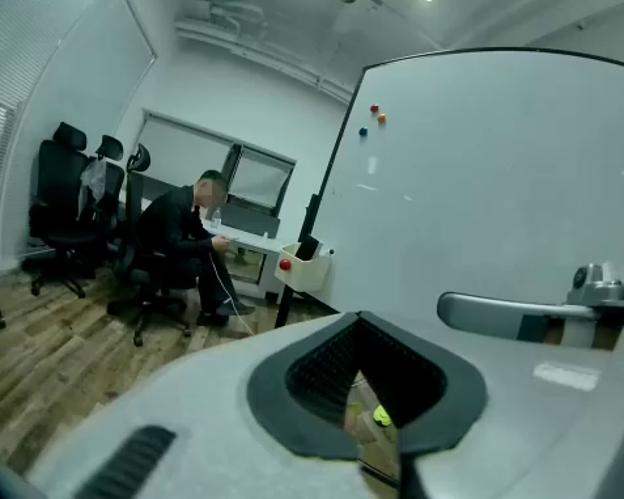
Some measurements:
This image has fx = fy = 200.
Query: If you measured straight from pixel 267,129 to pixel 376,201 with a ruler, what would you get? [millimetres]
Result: That's roughly 2341 mm.
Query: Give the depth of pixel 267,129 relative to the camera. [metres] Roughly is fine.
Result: Around 2.22 m.
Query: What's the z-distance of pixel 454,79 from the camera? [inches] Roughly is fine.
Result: Somewhere near 13 in.
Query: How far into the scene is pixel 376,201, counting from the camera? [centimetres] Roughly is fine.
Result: Around 48 cm.
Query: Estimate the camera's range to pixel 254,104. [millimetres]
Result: The depth is 2109 mm.
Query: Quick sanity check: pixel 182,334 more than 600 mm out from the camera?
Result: yes
